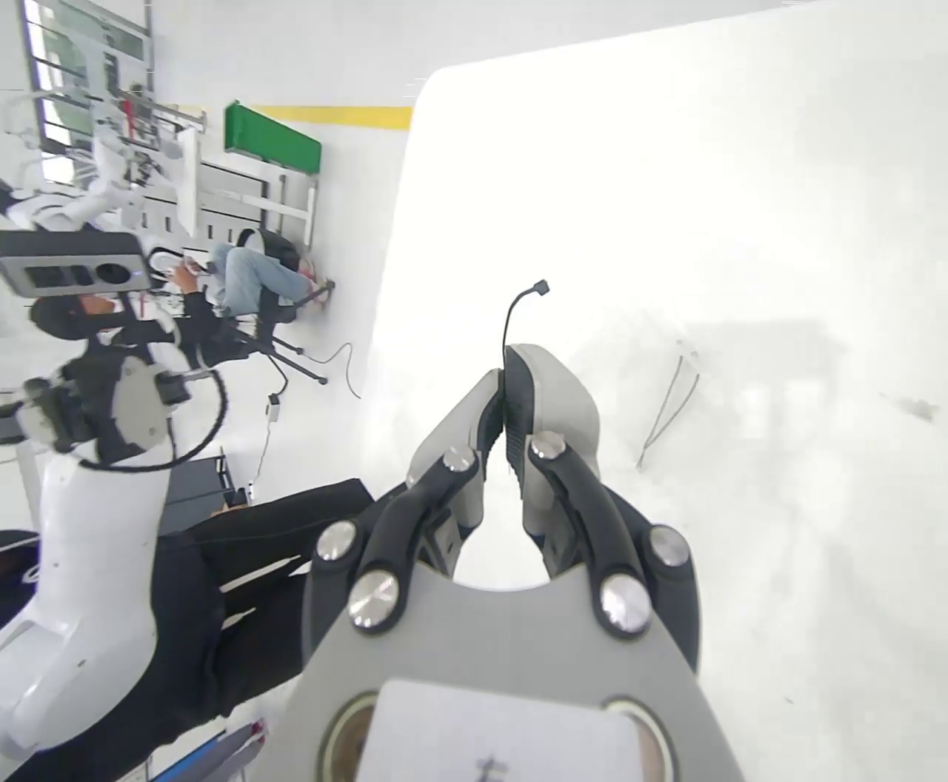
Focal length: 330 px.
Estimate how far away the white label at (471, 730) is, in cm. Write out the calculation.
Physical size ≈ 3.6 cm
Endpoints: (369, 730), (636, 730)
Size in the image = 636 − 369 = 267 px
Distance from the camera = focal length × physical size / size in the image = 330 × 3.6 / 267 = 4.4 cm
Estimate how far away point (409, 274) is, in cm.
43.4
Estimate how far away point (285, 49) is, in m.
2.438
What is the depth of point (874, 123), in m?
0.164
